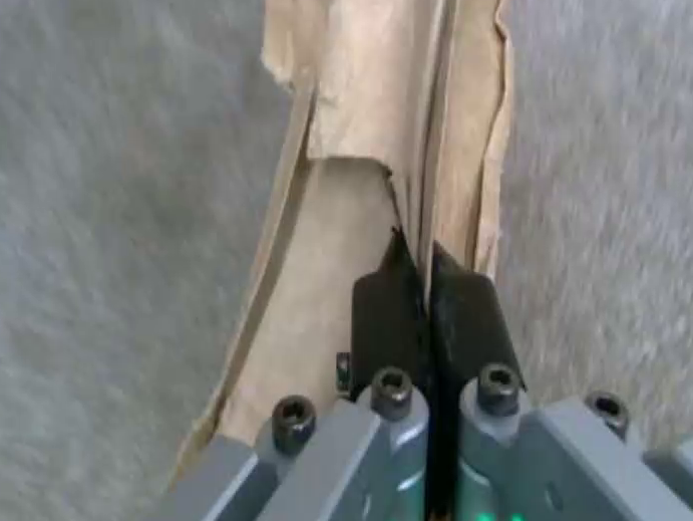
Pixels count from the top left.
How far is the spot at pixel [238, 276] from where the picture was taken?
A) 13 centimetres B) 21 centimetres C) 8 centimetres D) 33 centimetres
B
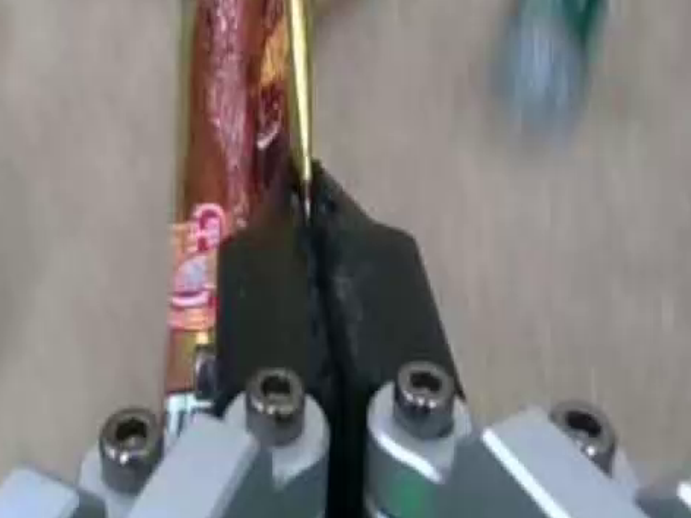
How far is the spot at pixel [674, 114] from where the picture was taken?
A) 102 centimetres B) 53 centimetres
B
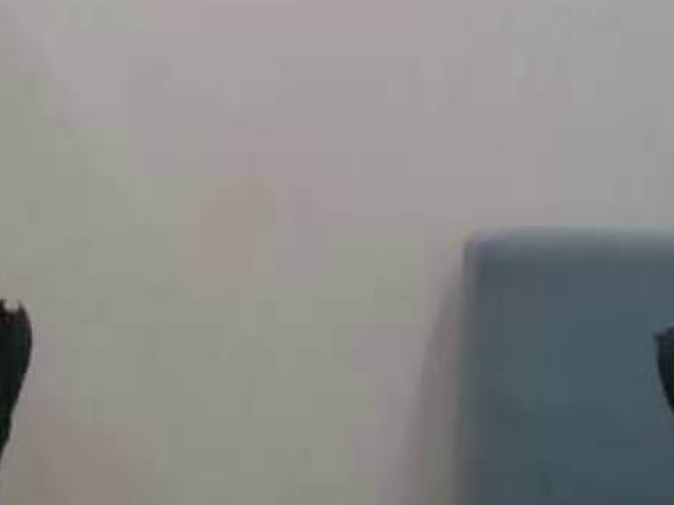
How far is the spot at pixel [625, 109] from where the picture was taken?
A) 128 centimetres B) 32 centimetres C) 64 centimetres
A
